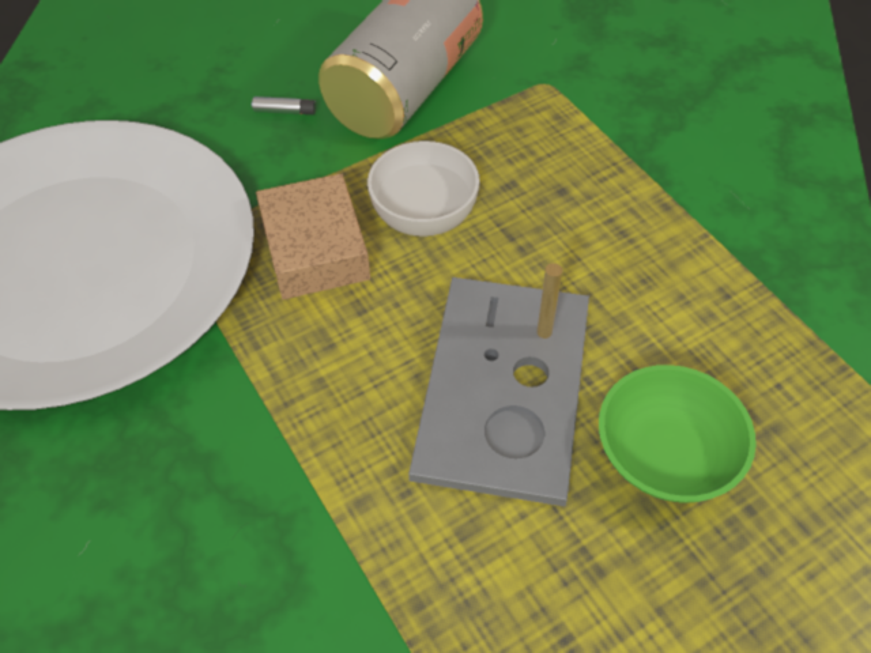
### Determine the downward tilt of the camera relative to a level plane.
55 degrees.

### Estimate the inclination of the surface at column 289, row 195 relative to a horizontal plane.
0 degrees.

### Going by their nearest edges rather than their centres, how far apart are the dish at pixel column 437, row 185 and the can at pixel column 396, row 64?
14 millimeters.

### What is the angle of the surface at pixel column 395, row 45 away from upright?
66 degrees.

